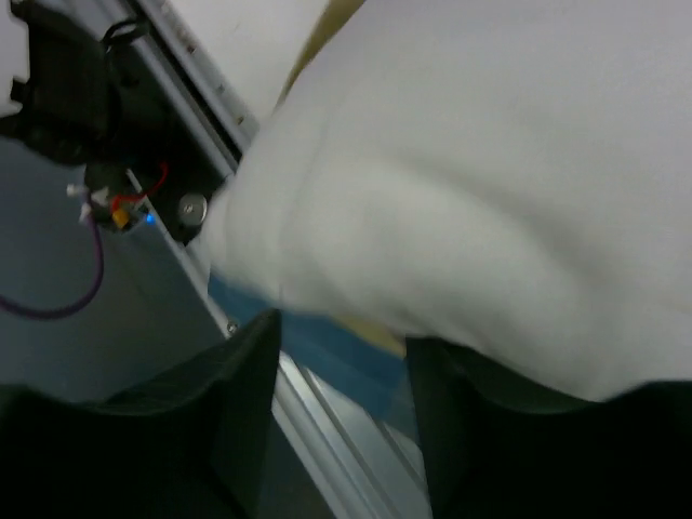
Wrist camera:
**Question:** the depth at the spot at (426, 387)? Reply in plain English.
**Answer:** The camera's distance to the spot at (426, 387) comes out to 10.0cm.

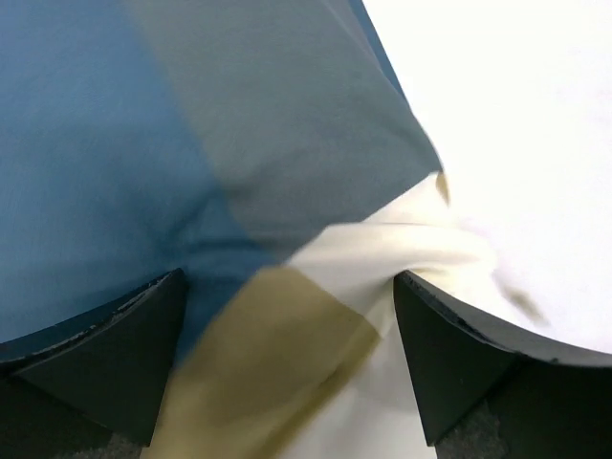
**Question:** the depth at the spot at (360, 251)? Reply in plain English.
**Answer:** The camera's distance to the spot at (360, 251) comes out to 14.8cm.

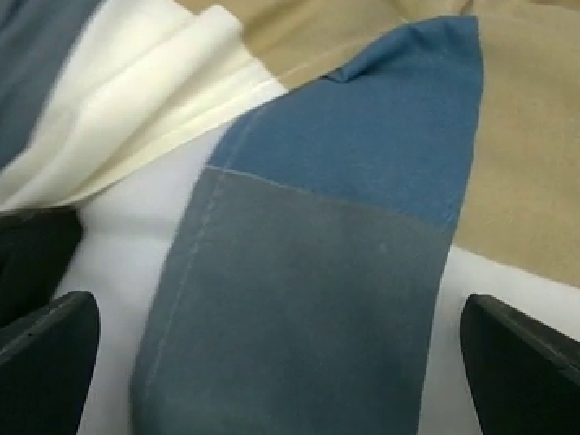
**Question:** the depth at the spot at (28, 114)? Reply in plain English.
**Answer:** The camera's distance to the spot at (28, 114) comes out to 19.0cm.

